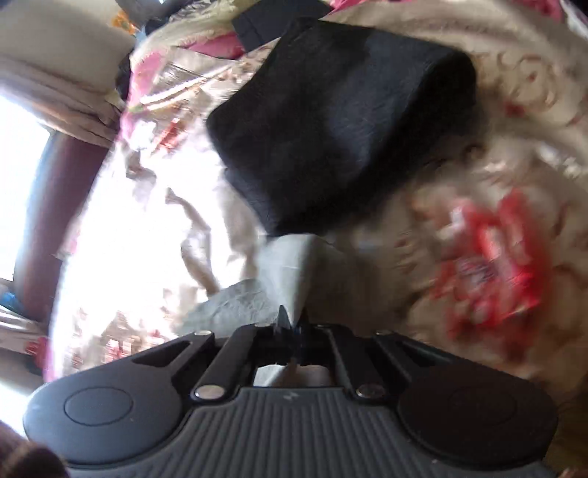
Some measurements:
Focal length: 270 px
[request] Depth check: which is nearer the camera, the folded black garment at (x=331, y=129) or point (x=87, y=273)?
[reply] The folded black garment at (x=331, y=129).
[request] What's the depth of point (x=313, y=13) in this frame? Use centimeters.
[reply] ~30.7 cm.
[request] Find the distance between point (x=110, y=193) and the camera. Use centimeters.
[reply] ~65.7 cm.
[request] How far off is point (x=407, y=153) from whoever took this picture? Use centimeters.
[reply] ~15.3 cm.
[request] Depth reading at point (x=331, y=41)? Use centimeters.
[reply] ~17.9 cm.
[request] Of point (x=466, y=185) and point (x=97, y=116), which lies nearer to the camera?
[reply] Point (x=466, y=185).
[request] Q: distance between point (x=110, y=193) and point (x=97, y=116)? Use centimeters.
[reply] ~151.4 cm.
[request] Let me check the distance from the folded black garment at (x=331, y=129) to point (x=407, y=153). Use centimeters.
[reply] ~5.1 cm.
